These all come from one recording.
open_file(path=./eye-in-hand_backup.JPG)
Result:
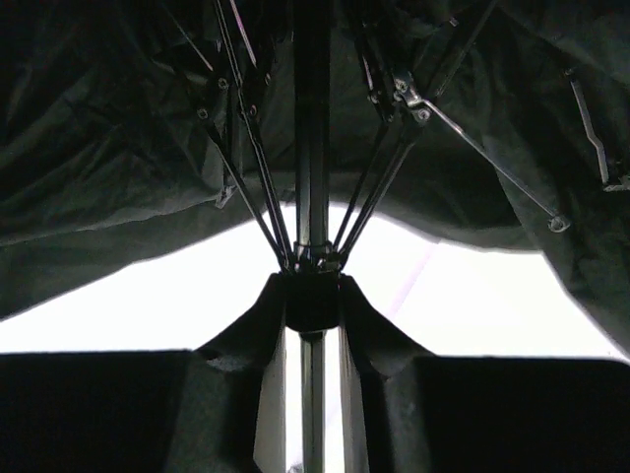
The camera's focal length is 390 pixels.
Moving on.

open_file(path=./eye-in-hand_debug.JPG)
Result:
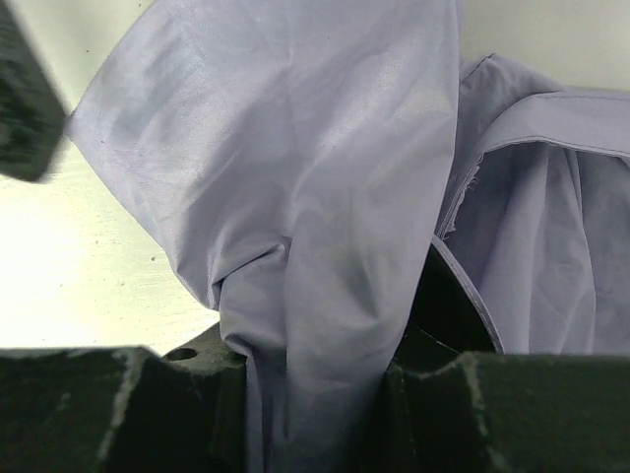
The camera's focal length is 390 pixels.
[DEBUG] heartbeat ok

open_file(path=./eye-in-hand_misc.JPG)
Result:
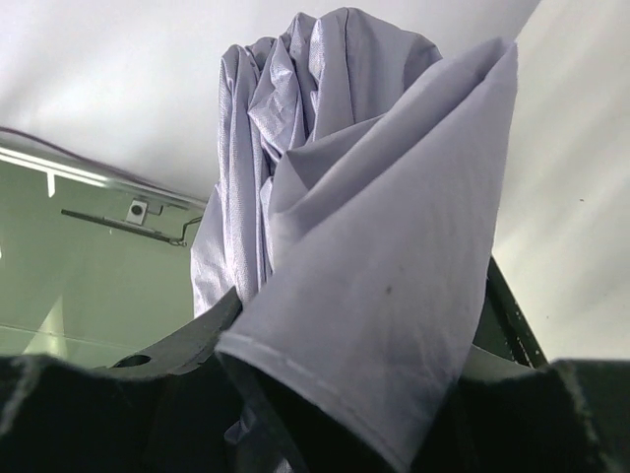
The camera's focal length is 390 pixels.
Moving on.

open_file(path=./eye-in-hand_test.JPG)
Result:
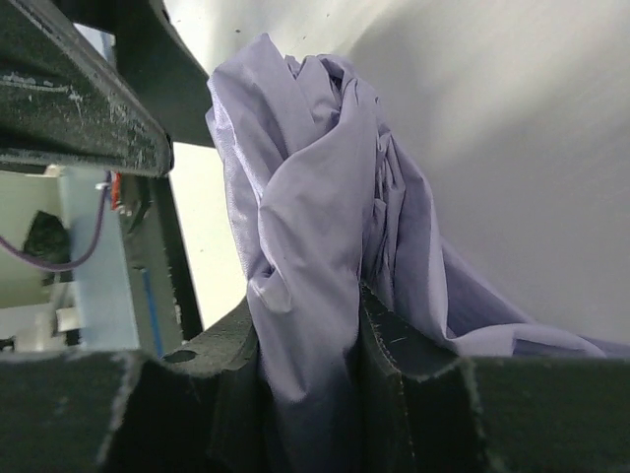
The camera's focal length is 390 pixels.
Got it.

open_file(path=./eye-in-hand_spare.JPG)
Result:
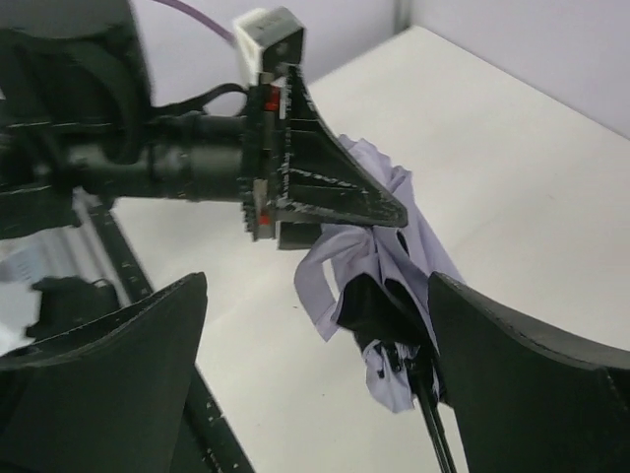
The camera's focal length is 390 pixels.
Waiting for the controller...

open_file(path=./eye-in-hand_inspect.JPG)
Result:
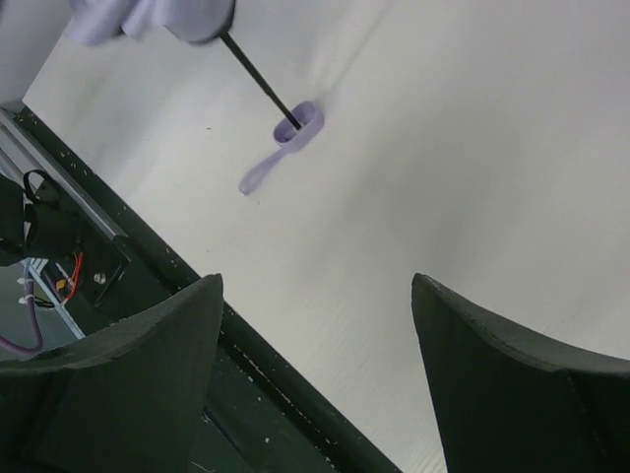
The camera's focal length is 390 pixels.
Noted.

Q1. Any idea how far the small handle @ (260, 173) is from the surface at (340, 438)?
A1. That's roughly 278 mm.

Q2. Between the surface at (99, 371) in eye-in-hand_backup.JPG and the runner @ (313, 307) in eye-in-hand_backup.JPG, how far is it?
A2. Around 96 mm.

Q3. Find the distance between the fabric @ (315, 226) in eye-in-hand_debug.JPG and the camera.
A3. That's 83 mm.

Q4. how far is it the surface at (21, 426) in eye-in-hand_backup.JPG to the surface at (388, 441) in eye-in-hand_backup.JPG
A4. About 43 mm, straight-line.

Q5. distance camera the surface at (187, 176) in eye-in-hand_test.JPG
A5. 306 mm or so.

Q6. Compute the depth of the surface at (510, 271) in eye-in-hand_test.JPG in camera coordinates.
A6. The camera is 126 mm from the surface at (510, 271) in eye-in-hand_test.JPG.

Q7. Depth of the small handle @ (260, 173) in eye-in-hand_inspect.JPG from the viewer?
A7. About 430 mm from the camera.

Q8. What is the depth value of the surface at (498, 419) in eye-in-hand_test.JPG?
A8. Somewhere near 31 mm.

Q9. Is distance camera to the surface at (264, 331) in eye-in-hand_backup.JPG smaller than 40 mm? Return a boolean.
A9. False

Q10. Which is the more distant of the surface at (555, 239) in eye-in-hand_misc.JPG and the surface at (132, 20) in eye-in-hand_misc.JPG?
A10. The surface at (132, 20) in eye-in-hand_misc.JPG sits farther back.

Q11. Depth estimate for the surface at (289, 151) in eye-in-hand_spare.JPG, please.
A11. It's roughly 232 mm from the lens.

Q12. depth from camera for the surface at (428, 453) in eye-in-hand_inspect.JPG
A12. Roughly 328 mm.

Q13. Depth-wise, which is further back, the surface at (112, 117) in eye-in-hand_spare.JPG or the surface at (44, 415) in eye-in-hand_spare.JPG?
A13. It's the surface at (112, 117) in eye-in-hand_spare.JPG.

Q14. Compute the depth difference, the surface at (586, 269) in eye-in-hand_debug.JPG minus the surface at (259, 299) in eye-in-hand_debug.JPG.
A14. About 68 mm further away.

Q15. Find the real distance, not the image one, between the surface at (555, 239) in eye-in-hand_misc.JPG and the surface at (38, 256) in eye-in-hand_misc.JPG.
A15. Roughly 1212 mm in a straight line.

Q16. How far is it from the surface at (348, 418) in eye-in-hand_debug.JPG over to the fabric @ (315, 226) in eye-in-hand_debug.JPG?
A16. It comes to 39 mm.

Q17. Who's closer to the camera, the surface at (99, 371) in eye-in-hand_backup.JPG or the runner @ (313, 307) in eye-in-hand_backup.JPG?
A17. Going with the surface at (99, 371) in eye-in-hand_backup.JPG.

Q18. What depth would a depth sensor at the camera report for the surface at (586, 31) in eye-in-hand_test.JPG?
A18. Close to 107 mm.

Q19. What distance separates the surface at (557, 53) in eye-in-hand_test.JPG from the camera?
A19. 113 mm or so.

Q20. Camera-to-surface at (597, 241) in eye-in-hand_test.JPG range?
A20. Somewhere near 107 mm.

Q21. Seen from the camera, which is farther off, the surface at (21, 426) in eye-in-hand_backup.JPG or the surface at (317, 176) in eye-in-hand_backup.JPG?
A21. My answer is the surface at (317, 176) in eye-in-hand_backup.JPG.

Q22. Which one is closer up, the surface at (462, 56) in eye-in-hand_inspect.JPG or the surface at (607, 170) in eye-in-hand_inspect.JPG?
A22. The surface at (607, 170) in eye-in-hand_inspect.JPG.

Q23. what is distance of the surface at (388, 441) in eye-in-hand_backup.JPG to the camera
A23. Roughly 53 mm from the viewpoint.

